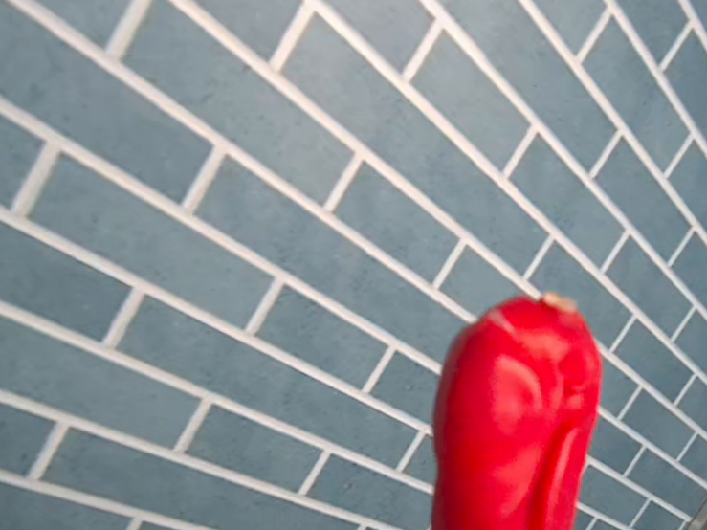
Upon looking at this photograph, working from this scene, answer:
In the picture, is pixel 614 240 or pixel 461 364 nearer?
pixel 461 364

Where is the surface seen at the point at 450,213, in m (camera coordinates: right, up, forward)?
(0.064, 0.028, 0.419)

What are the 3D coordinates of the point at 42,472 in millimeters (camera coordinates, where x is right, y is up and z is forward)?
(-166, -107, 366)

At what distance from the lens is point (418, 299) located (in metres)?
0.430

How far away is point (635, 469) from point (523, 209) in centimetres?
31.3

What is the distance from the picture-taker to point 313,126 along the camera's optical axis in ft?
1.214

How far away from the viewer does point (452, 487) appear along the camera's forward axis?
6.4 centimetres

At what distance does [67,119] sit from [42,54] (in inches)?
1.01

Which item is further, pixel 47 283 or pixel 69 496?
pixel 69 496

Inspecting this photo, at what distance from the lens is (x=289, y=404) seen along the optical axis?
0.413 metres

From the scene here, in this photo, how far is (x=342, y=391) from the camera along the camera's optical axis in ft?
1.397

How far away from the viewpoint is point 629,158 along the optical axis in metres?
0.465

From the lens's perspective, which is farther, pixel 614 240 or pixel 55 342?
pixel 614 240

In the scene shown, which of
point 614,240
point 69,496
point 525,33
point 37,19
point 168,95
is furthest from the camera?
point 614,240

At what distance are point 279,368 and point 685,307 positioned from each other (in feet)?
1.219

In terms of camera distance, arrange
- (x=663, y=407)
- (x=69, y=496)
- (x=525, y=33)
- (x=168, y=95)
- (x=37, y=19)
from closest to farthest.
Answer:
(x=37, y=19)
(x=168, y=95)
(x=69, y=496)
(x=525, y=33)
(x=663, y=407)

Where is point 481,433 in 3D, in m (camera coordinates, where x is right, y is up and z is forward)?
(0.013, -0.016, 0.063)

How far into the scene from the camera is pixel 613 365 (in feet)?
1.729

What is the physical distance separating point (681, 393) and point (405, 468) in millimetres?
305

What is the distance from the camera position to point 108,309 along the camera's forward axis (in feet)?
1.166

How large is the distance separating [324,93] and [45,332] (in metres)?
0.183

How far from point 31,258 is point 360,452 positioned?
229 millimetres

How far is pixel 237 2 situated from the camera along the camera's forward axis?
1.121ft
